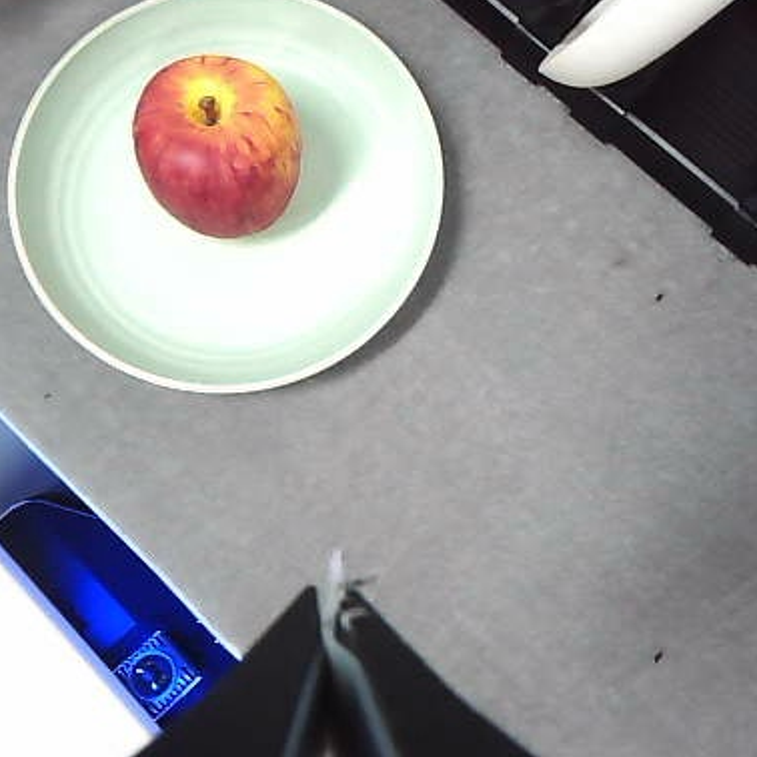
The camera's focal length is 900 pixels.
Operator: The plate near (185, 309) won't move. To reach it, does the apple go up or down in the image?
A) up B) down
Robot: B) down
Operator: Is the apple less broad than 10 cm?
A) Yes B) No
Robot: A) Yes
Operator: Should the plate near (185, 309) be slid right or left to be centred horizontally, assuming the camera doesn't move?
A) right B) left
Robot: A) right
